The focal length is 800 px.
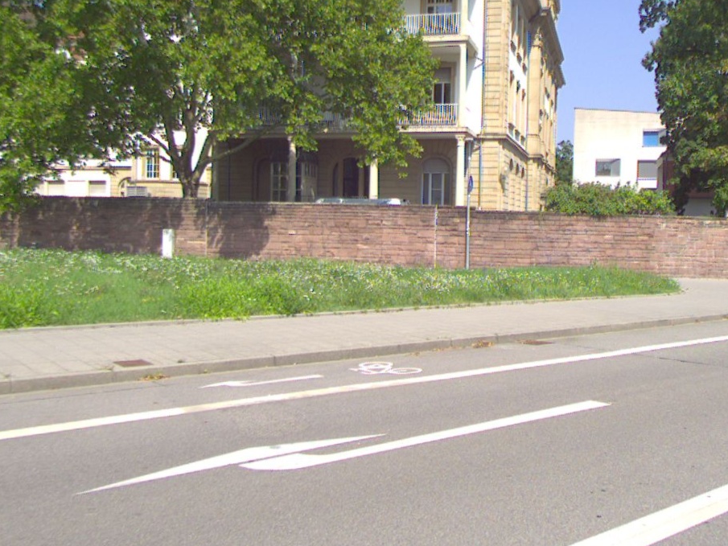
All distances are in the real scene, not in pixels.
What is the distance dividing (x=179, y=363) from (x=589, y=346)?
5.91 meters

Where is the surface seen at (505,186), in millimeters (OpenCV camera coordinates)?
(7413, -4385, 41278)

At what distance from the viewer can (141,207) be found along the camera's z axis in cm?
3269

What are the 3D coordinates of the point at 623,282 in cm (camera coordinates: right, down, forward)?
(663, 24, 2013)

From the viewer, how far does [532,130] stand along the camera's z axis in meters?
51.3

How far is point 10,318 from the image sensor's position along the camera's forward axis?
10.8 m

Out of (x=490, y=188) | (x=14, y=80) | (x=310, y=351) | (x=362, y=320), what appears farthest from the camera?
(x=490, y=188)

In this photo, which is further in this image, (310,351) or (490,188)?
(490,188)

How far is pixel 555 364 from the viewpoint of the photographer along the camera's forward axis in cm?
978

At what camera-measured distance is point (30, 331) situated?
1065 cm

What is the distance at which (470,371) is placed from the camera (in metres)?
9.19

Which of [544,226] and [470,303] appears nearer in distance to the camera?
[470,303]

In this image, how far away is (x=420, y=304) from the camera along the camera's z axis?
598 inches

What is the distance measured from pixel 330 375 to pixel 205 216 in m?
23.8

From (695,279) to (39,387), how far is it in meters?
22.7

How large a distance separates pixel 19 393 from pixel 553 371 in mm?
5714

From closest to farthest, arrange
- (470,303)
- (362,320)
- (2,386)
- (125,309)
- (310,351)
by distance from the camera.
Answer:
1. (2,386)
2. (310,351)
3. (125,309)
4. (362,320)
5. (470,303)

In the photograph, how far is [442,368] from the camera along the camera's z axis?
9488 mm

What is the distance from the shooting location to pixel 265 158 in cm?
4523

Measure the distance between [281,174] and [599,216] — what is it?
18722 millimetres

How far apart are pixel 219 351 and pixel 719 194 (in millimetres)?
50421

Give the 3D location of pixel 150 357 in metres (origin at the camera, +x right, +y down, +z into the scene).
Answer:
(-2.44, 0.93, 9.32)

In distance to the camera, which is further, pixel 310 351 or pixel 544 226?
pixel 544 226
